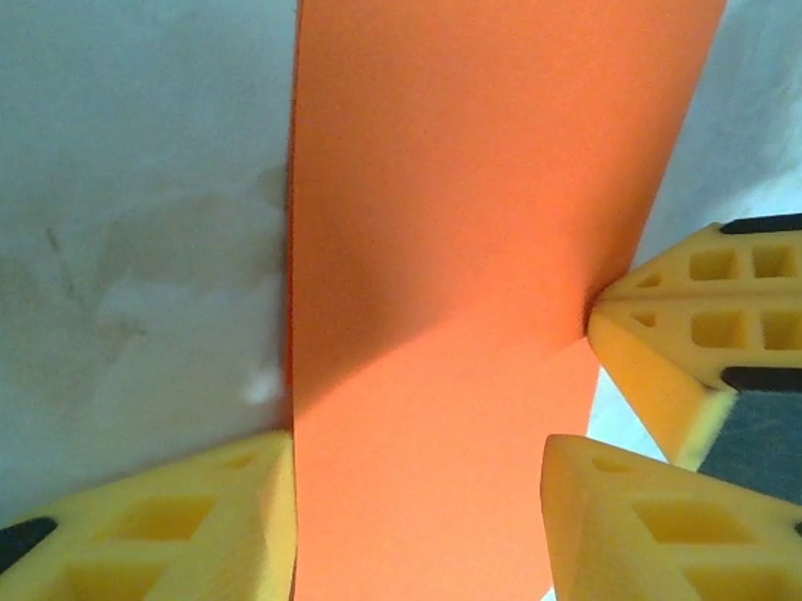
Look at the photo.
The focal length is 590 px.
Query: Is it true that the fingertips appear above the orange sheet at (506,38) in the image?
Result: No.
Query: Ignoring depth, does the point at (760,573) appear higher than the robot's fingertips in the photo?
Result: No.
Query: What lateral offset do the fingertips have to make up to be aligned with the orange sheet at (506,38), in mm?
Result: The lateral move that lines the hand up with the orange sheet at (506,38) is 13 millimeters to the right.
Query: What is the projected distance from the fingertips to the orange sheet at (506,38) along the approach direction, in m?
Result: Counting only the direction the gripper points, the orange sheet at (506,38) is ahead of the jaw tips by 0.031 meters.
